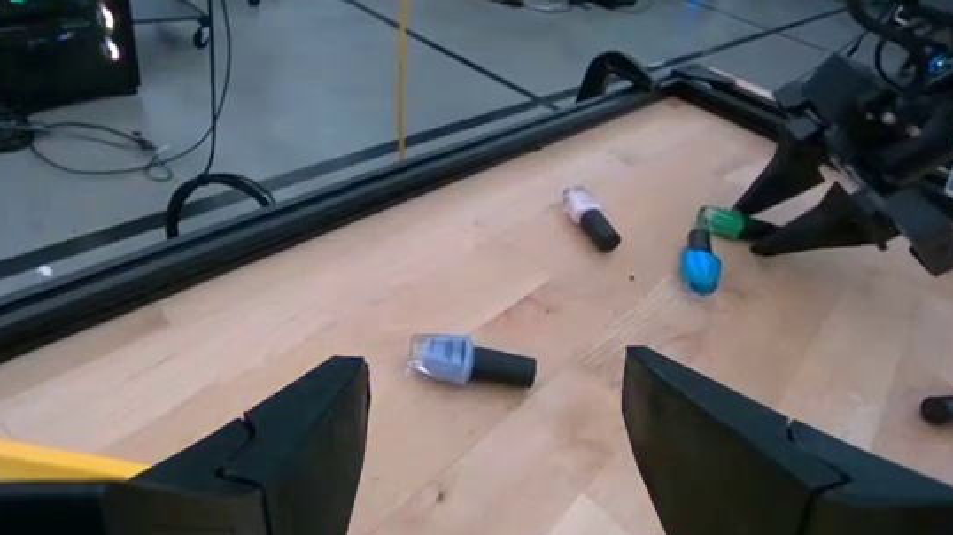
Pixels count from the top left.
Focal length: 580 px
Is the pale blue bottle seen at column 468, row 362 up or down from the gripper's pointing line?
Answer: Down.
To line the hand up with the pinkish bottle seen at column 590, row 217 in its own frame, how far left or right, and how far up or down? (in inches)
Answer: Right by 3.7 inches, down by 2.0 inches.
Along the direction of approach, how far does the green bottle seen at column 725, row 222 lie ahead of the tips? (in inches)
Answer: About 12.8 inches.
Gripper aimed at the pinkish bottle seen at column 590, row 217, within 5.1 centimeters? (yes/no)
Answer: No.
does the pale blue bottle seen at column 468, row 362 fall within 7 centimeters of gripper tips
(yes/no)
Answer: No.
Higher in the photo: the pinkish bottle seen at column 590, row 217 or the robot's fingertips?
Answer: The pinkish bottle seen at column 590, row 217.
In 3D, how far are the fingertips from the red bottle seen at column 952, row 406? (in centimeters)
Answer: About 34.9 centimeters.
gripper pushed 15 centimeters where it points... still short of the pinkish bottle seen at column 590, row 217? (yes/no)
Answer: Yes.
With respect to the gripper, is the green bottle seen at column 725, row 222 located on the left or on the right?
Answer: Right.
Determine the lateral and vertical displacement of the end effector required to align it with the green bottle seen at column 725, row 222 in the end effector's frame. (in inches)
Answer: Right by 8.1 inches, down by 2.4 inches.
